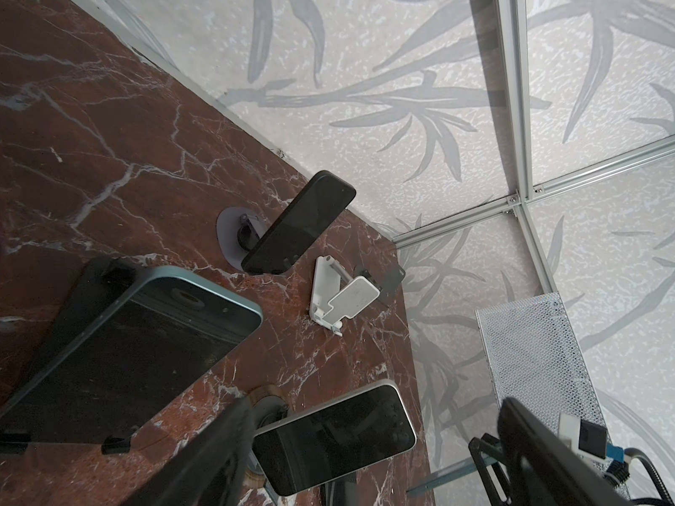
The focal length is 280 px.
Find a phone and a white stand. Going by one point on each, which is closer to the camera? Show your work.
Phone: at (353, 431), depth ≈ 26.4 cm
White stand: at (336, 302), depth ≈ 44.0 cm
Comparison: 26.4 < 44.0
Answer: phone
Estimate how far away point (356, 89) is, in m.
0.447
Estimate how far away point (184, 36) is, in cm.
34.8
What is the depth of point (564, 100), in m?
0.523
